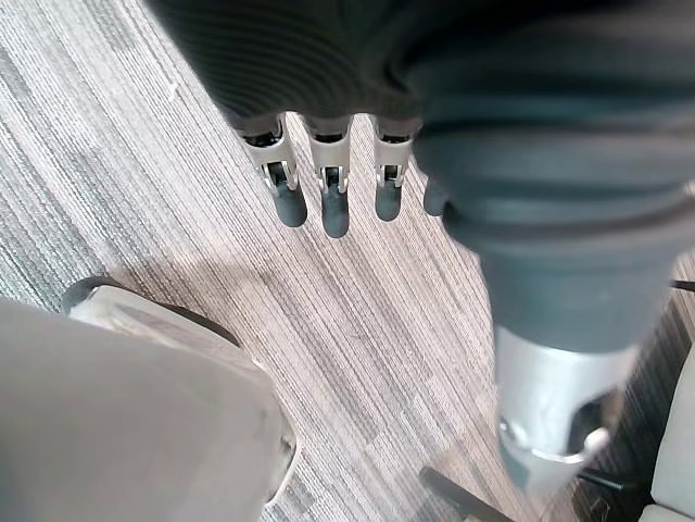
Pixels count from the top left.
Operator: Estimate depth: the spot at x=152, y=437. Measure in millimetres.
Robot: 90mm
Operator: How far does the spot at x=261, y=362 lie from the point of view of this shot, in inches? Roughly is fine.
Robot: 16in
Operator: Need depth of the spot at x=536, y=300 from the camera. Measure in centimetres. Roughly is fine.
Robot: 6cm
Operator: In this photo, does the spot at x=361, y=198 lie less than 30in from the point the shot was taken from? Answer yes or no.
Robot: yes
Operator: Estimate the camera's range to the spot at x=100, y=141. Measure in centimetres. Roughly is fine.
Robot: 36cm
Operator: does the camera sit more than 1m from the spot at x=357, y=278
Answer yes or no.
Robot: no
